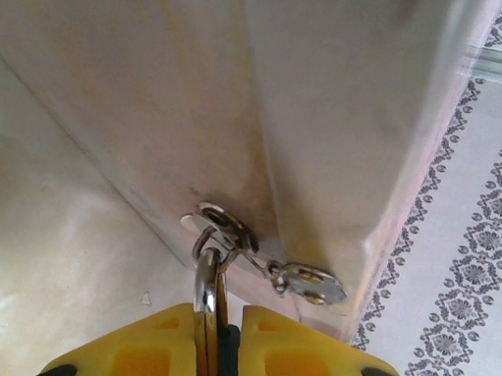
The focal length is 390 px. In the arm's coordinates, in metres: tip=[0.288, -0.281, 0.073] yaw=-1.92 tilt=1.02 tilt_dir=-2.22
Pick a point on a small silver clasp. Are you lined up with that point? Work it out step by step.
Small silver clasp: at (309, 283)
Spot straight below the gripper: (57, 228)
Error right in the picture ≈ 0.013 m
Error up in the picture ≈ 0.015 m (measured parallel to the ground, though from here the point appears below the landing spot)
Picture right, in the arm's axes = (cos(yaw), sin(yaw)) = (cos(-1.92), sin(-1.92)) = (-0.342, -0.940)
Picture up, in the arm's axes = (-sin(yaw), cos(yaw)) = (0.940, -0.342)
Move = error right · picture right + error up · picture up = 0.013 · (-0.342, -0.940) + 0.015 · (0.940, -0.342) = (0.010, -0.017) m
New position = tip + move = (0.288, -0.281) + (0.010, -0.017) = (0.298, -0.298) m
Length of the move = √(0.010² + (-0.017)²) = 0.01972 m
Lined up (within 0.02 m)? 0.01972 < 0.02, so yes
